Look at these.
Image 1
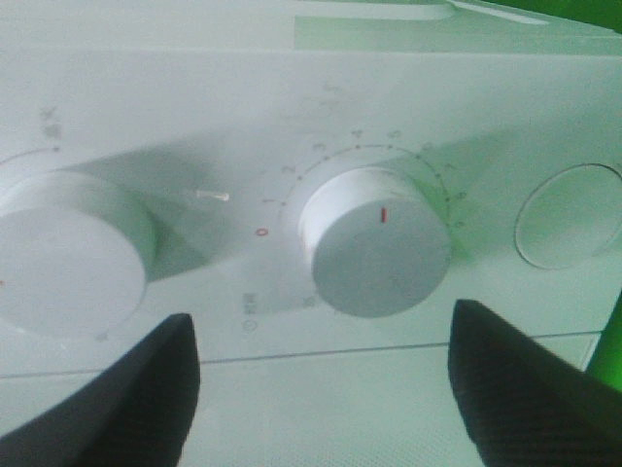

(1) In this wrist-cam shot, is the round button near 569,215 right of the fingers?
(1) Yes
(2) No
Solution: (1) Yes
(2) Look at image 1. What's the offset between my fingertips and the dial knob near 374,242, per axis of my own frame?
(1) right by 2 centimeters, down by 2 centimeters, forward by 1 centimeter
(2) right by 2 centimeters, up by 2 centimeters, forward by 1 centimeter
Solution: (2) right by 2 centimeters, up by 2 centimeters, forward by 1 centimeter
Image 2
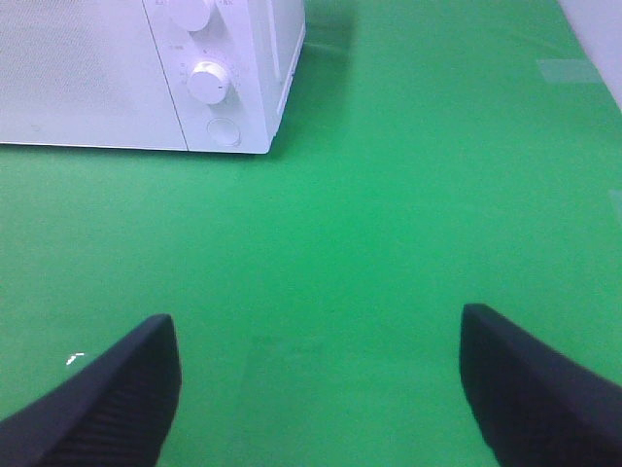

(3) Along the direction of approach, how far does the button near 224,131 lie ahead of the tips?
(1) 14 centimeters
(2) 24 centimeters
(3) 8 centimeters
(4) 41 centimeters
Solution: (4) 41 centimeters
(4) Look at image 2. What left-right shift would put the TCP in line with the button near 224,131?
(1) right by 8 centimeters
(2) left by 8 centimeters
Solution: (2) left by 8 centimeters
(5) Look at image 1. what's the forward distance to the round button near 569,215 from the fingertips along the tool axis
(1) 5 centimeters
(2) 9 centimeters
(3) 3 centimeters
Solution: (3) 3 centimeters
